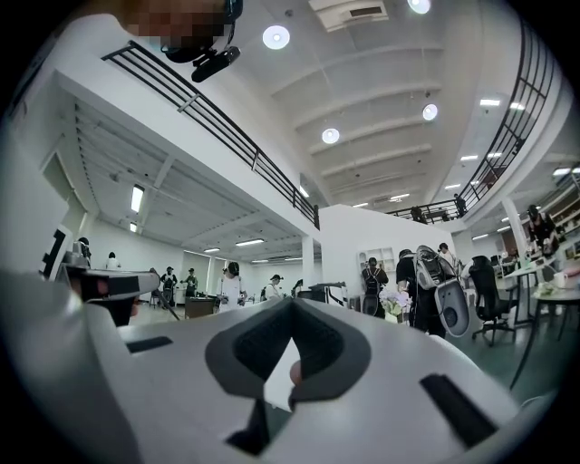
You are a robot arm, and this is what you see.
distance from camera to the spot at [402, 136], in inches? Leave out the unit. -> 172.5
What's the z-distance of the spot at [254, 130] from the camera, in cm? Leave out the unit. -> 303.1
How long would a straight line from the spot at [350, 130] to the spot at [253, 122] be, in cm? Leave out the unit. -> 402.7
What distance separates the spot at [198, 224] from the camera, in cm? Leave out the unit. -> 375.0
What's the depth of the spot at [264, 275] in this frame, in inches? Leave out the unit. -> 333.8
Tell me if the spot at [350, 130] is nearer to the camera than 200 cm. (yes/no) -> No.
